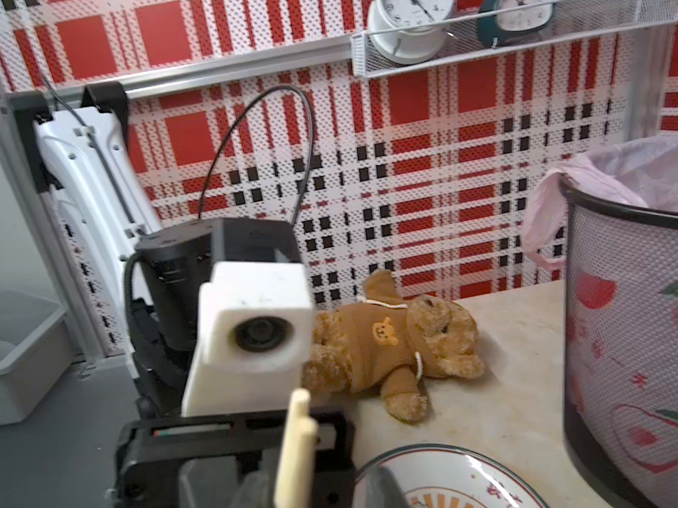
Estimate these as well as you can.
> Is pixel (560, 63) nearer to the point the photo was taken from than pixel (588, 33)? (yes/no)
no
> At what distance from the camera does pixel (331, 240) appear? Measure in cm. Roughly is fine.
73 centimetres
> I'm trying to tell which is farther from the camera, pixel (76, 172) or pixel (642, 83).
pixel (642, 83)
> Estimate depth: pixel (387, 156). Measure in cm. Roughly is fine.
70 centimetres
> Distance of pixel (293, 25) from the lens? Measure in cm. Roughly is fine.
61 centimetres
